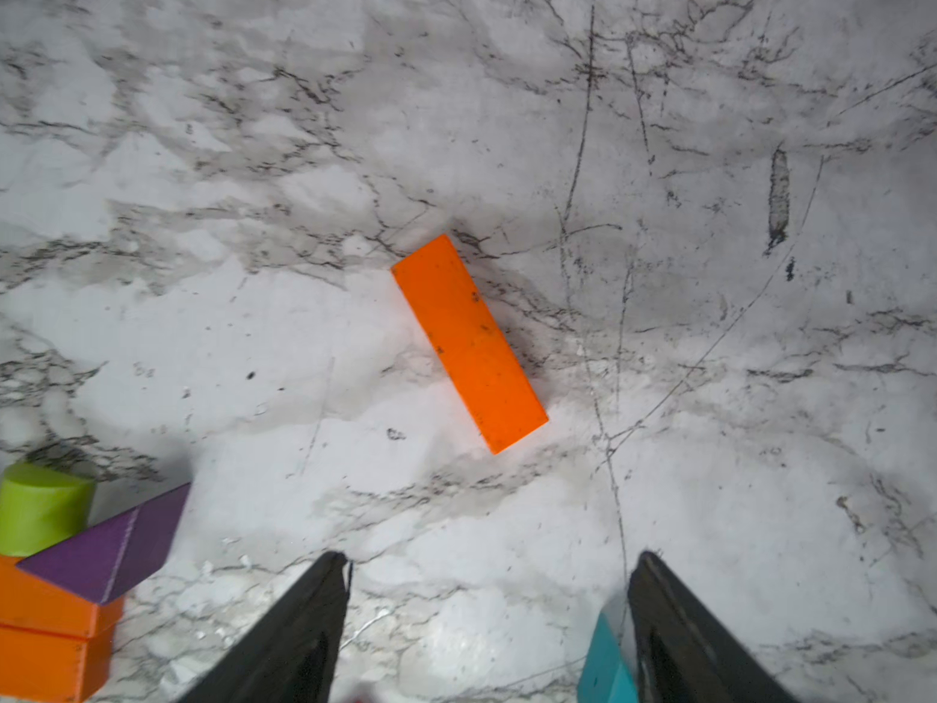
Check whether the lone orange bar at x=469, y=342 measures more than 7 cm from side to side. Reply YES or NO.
NO.
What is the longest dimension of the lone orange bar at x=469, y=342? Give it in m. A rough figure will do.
0.09 m.
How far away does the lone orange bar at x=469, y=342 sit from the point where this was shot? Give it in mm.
176 mm.
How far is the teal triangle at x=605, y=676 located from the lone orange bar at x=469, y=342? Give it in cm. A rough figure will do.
14 cm.
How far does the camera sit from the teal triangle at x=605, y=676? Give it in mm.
167 mm.
